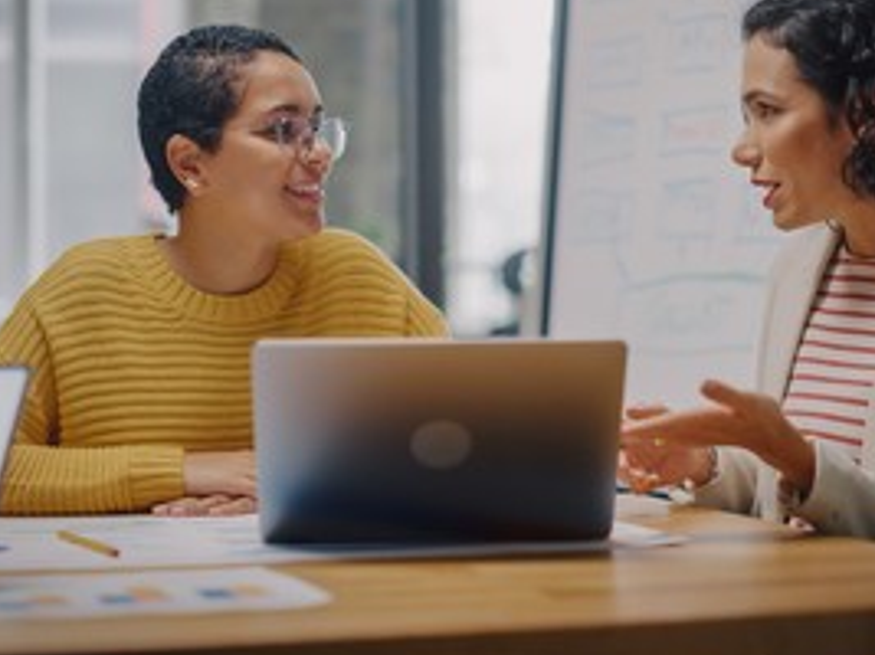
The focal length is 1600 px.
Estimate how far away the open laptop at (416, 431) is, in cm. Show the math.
Opposite edges: (254, 443), (618, 443)
Physical size ~ 28.6 cm
Apparent size = 618 - 254 = 364 px
Depth = focal length * physical size / apparent size = 1600 * 28.6 / 364 = 125.7 cm
